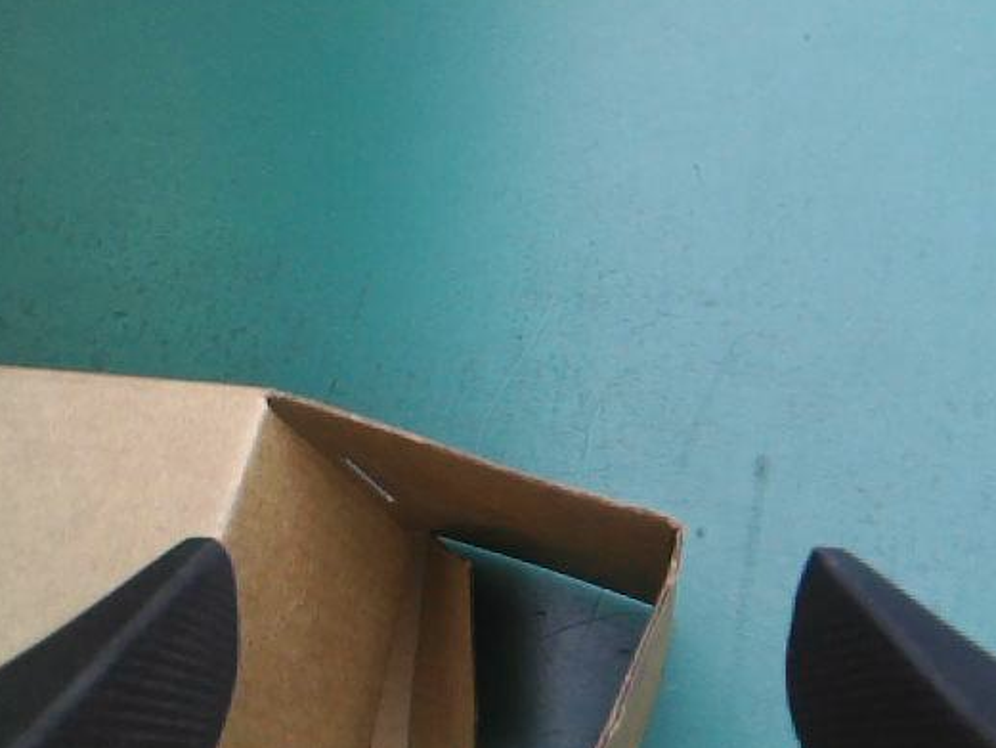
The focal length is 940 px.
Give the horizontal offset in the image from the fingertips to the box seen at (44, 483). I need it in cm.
That's 13 cm to the left.
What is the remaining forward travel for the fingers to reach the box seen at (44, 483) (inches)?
That'd be 5 in.
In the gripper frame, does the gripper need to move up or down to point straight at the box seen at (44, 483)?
Go down.
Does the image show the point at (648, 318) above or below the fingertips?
In the image, the point at (648, 318) is above the fingertips.
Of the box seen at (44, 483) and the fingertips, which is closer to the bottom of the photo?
The fingertips are nearer the bottom of the photo than the box seen at (44, 483).
